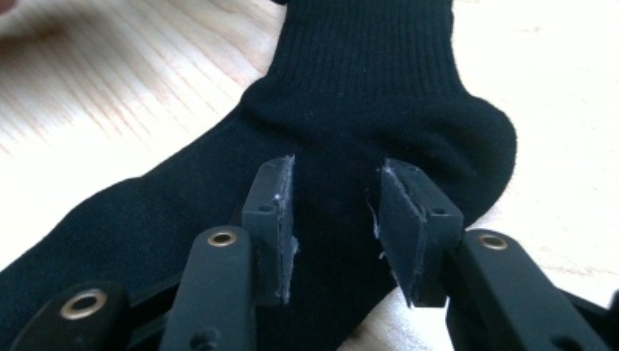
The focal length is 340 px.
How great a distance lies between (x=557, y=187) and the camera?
0.395 feet

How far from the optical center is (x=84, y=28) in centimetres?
16.4

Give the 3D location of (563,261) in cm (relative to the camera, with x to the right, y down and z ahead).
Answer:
(8.1, 2.8, 10.7)

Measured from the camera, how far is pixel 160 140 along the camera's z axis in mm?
130

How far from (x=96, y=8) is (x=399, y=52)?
0.507 feet

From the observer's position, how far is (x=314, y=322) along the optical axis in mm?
88

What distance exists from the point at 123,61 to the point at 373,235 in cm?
13.6

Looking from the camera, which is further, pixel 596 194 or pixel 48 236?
pixel 596 194

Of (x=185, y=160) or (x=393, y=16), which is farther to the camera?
(x=393, y=16)

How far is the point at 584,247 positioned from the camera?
0.358 feet

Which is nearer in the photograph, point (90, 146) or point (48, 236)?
point (48, 236)

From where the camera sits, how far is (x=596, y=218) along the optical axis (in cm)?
11.4

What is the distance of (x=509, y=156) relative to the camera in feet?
0.370

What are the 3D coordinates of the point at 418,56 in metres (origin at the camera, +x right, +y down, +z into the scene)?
(0.047, -0.052, 0.146)

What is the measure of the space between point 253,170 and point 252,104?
3.0 centimetres

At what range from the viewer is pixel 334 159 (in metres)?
0.112

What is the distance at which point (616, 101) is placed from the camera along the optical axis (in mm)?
140

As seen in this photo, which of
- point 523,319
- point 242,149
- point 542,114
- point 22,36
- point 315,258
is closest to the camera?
point 523,319

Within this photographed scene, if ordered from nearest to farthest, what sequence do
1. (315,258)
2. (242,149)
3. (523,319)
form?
(523,319), (315,258), (242,149)

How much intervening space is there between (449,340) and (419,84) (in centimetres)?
9.3

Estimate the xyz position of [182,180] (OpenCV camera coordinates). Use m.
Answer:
(-0.040, 0.002, 0.107)

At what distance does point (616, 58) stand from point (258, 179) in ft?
0.581

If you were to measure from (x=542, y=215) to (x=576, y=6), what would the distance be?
0.424ft
